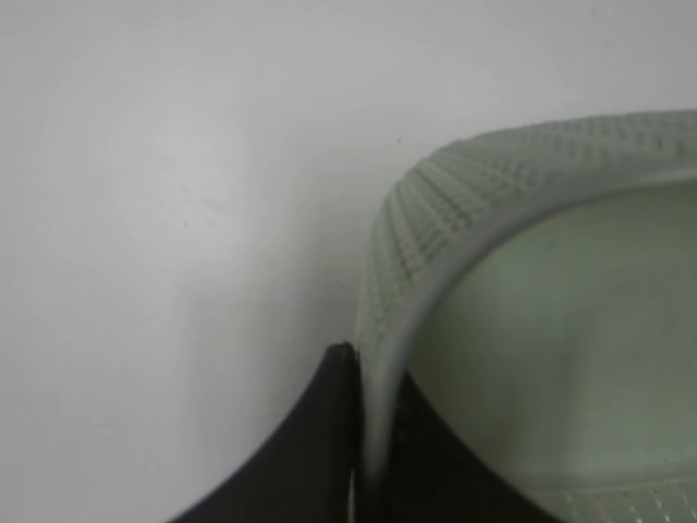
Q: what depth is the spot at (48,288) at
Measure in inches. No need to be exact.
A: 9in
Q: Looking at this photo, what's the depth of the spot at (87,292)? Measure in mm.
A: 228mm
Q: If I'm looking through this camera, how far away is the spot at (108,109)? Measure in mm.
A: 224mm
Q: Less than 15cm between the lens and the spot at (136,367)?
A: no
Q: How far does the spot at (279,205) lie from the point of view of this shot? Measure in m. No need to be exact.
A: 0.24m
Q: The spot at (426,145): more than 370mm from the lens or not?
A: no
